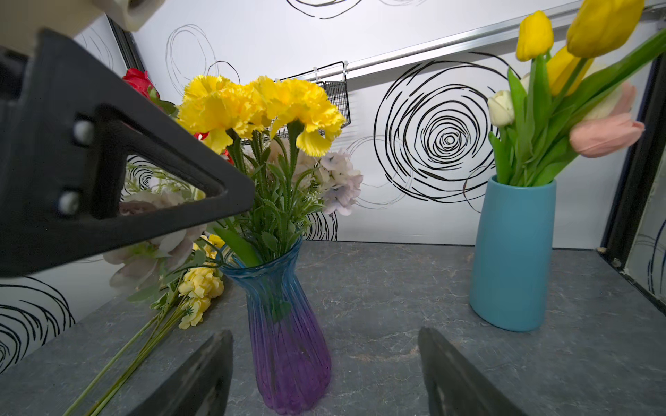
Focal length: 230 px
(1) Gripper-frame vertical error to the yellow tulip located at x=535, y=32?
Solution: up: 134 millimetres
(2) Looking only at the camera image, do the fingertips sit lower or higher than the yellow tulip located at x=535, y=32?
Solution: lower
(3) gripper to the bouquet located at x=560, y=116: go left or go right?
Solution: right
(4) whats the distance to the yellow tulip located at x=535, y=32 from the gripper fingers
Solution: 361 millimetres
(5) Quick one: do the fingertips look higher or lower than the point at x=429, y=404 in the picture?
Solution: higher
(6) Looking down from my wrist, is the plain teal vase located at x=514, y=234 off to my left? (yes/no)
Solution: no
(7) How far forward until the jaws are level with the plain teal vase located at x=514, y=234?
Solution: 201 millimetres
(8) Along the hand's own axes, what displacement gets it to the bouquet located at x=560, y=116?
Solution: right: 231 millimetres / up: 60 millimetres / forward: 183 millimetres
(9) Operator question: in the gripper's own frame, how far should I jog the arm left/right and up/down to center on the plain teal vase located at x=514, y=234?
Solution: right: 250 millimetres / down: 82 millimetres
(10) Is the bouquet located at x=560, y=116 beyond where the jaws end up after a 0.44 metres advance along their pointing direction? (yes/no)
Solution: no
